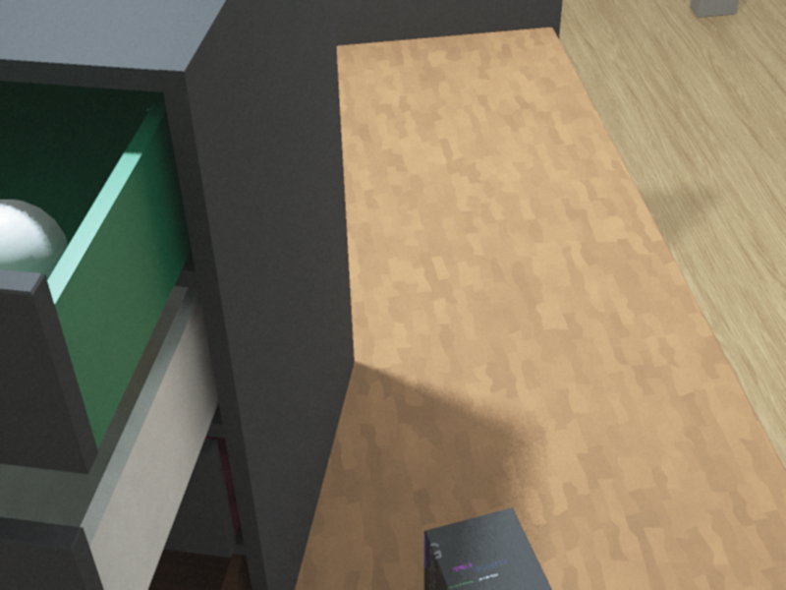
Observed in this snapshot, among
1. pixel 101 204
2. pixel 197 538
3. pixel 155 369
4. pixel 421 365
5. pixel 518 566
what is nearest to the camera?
pixel 101 204

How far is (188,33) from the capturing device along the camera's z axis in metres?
0.506

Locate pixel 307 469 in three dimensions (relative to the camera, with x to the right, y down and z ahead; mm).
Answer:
(-65, 132, 839)

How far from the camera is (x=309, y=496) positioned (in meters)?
0.860

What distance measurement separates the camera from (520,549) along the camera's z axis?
2.503ft

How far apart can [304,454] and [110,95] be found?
300mm

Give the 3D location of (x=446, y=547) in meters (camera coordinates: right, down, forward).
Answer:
(0.037, 0.175, 0.765)

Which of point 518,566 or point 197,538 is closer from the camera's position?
point 197,538

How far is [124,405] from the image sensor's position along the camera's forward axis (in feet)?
2.117

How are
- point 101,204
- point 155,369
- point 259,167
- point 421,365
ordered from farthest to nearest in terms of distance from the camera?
point 421,365 > point 259,167 > point 155,369 > point 101,204

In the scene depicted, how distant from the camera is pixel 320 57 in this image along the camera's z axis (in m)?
0.752

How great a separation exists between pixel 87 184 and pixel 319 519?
1.243ft

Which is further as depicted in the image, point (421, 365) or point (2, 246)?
point (421, 365)

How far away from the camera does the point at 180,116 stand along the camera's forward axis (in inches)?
19.57

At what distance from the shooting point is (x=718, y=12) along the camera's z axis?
2884mm

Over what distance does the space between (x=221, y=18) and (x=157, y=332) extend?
0.774 feet

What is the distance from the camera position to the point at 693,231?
222.2 centimetres

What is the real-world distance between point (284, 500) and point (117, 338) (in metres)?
0.314

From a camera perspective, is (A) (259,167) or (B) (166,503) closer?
(B) (166,503)

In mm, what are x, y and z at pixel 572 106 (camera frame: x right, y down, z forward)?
(217, -228, 1335)

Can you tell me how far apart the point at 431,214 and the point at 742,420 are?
0.395 meters

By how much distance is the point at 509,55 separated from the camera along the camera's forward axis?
1.430 metres

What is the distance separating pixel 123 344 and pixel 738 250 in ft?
6.130
